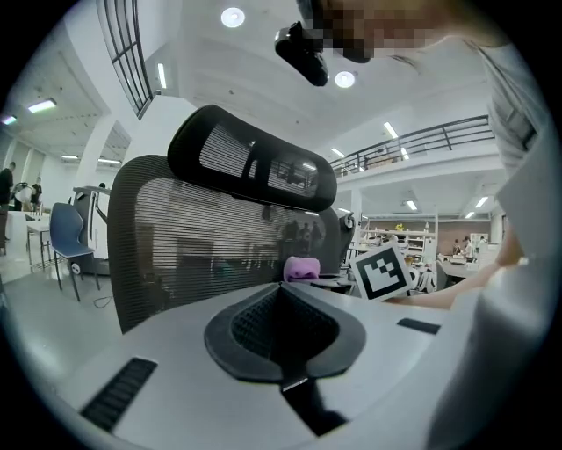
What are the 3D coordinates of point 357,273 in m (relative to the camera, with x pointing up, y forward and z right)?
(-0.071, 0.157, 0.105)

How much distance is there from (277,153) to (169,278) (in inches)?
11.96

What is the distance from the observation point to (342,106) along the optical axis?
3.70m

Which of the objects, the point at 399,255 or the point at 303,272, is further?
the point at 303,272

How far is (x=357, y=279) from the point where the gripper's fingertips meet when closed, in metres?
0.11

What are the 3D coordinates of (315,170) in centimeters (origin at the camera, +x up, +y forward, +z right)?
(12.3, 29.9, 8.5)

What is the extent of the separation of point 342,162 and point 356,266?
5362 millimetres

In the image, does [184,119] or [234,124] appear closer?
[234,124]

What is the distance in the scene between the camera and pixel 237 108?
14.957 ft

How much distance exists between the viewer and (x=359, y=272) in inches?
6.15

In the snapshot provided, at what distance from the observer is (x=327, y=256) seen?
0.33m

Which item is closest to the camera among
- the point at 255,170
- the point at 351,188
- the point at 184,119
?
the point at 255,170

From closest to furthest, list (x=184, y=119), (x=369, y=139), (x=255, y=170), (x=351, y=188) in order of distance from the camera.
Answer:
(x=255, y=170) < (x=184, y=119) < (x=351, y=188) < (x=369, y=139)

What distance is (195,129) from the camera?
6.04 inches

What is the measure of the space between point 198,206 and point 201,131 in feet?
0.40

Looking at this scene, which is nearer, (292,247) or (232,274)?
(232,274)

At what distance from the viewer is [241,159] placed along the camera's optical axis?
0.752 ft

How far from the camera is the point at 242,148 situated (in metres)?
0.23

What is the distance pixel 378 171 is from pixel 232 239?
3800mm

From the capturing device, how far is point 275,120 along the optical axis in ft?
16.80

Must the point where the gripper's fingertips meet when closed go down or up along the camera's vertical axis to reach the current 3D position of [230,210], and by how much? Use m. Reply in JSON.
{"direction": "up", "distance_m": 0.073}

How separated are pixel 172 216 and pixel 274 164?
0.21 metres

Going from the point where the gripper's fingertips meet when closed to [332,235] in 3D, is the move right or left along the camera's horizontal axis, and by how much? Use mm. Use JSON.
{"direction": "right", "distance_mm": 136}

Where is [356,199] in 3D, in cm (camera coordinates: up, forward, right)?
(59.0, 332.1, 211.7)

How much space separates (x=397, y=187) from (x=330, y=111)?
12.456ft

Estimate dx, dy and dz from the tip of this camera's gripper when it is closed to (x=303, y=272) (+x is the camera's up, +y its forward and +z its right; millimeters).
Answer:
(-37, 110, 33)

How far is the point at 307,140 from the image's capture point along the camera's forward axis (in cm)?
578.1
